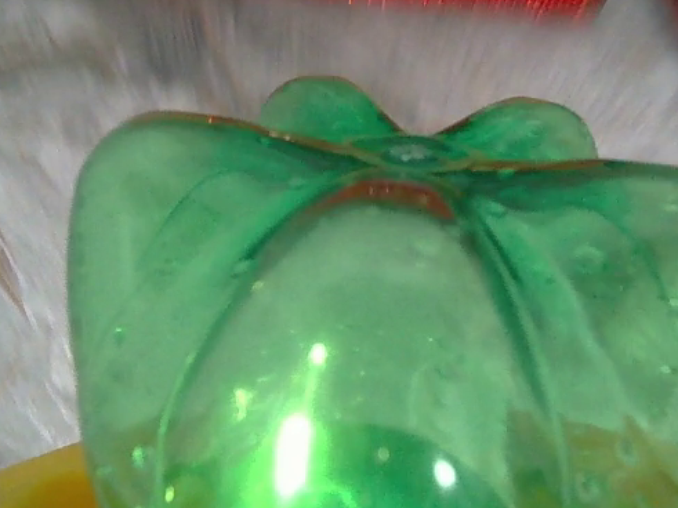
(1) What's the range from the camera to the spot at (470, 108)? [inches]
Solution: ~7.4 in
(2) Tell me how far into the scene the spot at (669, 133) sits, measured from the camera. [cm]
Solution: ~17.9 cm
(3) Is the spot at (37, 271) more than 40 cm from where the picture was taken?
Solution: no
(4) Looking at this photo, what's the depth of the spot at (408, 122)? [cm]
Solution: ~19.2 cm
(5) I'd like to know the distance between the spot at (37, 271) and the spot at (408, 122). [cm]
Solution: ~15.7 cm
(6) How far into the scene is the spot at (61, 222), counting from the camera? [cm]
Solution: ~21.6 cm
